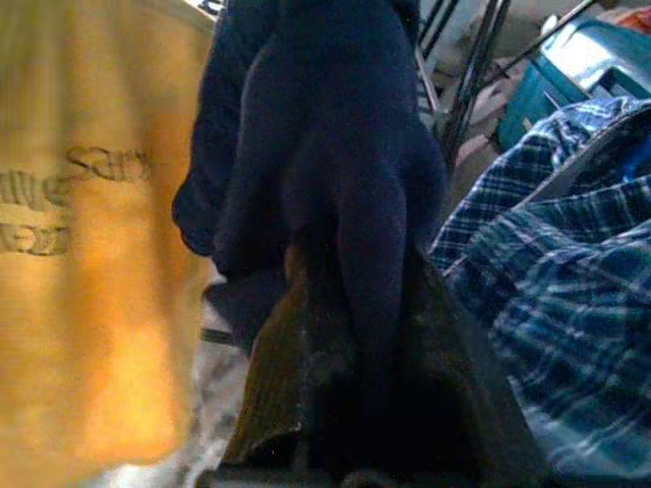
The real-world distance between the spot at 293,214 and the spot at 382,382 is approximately 4.5 cm.
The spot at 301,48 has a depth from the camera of 9.3 cm.
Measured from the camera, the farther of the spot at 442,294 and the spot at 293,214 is the spot at 293,214.
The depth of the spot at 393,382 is 6.1 cm.
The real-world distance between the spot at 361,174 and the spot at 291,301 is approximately 2.5 cm.
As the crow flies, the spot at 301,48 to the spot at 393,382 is 7.3 cm.
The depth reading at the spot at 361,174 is 7.2 cm.
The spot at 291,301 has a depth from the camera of 6.4 cm.
